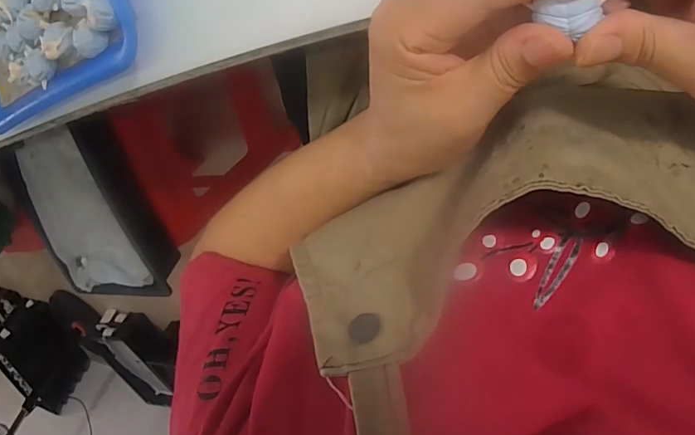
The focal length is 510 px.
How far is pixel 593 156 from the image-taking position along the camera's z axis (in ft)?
0.583

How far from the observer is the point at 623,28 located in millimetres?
148

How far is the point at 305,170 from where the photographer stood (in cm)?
27.7

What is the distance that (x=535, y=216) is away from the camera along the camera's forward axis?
21.3cm

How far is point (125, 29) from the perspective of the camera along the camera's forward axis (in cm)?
29.3

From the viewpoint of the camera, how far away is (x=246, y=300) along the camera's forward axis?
0.290 m

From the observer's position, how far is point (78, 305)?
2.367m
